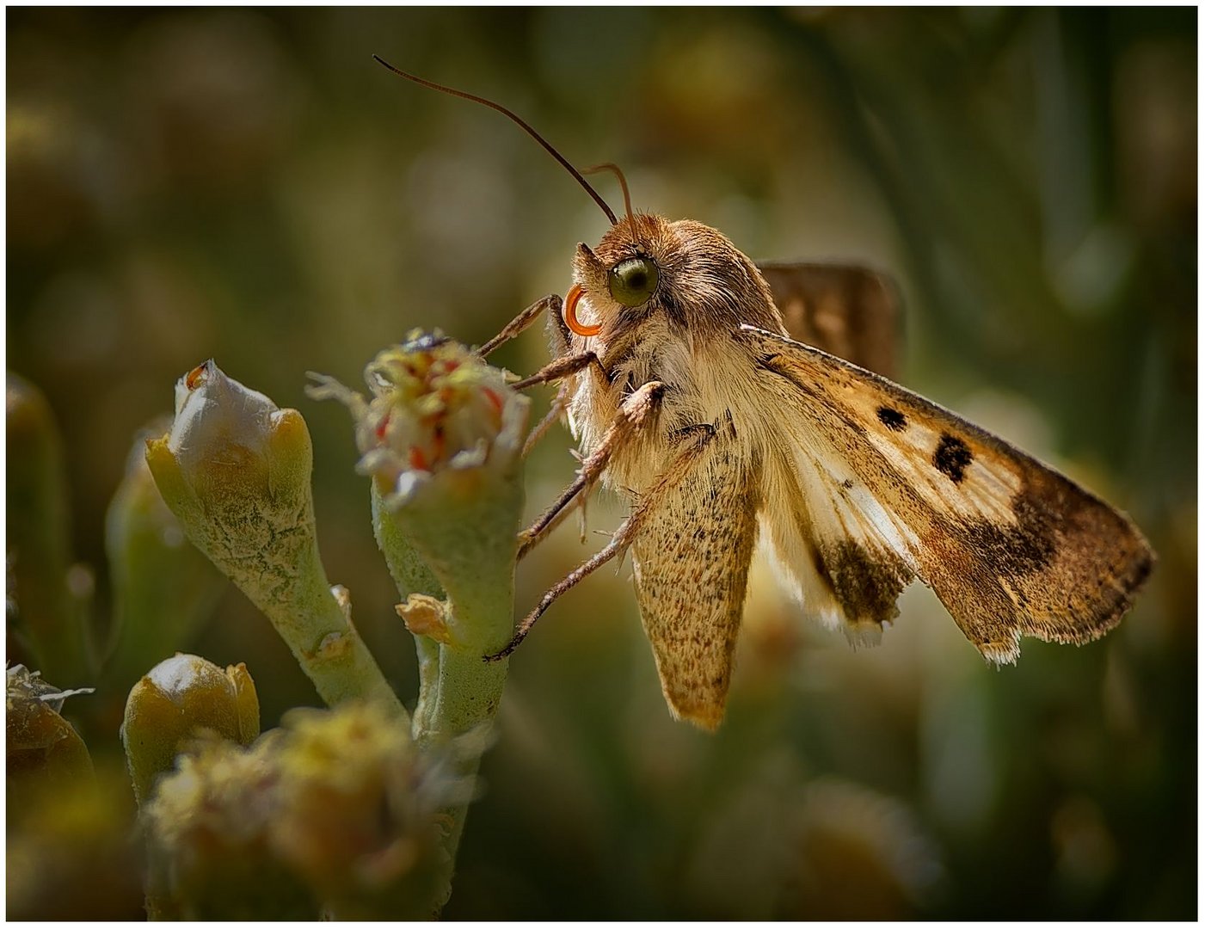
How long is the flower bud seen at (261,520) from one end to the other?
1.1 centimetres
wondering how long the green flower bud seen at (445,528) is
1.5 centimetres
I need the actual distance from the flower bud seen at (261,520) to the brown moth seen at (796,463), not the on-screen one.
1.9 centimetres
